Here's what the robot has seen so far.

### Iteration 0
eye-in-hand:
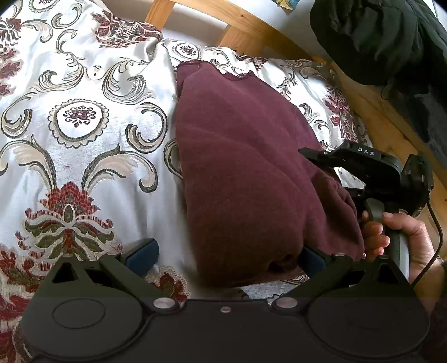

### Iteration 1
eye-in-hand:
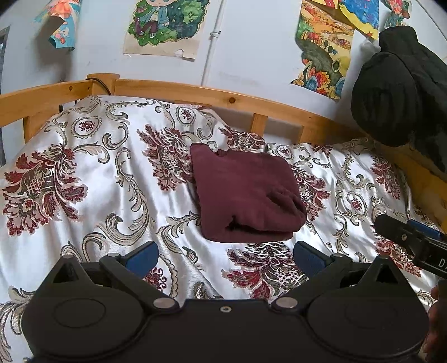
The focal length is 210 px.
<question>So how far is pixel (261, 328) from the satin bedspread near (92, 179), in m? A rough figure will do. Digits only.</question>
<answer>0.31</answer>
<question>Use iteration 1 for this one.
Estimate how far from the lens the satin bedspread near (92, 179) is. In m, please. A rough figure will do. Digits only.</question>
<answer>0.27</answer>
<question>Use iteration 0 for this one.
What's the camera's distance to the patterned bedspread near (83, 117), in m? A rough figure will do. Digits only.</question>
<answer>0.16</answer>
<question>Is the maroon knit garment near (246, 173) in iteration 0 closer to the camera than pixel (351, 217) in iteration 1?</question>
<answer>Yes</answer>
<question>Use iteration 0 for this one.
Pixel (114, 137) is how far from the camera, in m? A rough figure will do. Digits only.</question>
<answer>0.17</answer>
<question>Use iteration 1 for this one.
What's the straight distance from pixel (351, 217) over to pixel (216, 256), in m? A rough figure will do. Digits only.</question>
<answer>0.37</answer>
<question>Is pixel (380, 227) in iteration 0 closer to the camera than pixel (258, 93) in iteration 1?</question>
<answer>Yes</answer>
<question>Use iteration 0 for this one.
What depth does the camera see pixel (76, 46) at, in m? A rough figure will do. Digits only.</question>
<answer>0.21</answer>
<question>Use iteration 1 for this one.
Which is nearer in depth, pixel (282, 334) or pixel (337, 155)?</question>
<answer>pixel (282, 334)</answer>
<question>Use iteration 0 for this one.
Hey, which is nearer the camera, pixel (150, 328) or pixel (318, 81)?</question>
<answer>pixel (150, 328)</answer>
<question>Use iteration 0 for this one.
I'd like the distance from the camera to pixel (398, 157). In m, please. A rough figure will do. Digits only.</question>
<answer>0.41</answer>
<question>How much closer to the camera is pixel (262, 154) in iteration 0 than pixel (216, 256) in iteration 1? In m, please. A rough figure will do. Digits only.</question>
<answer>0.12</answer>
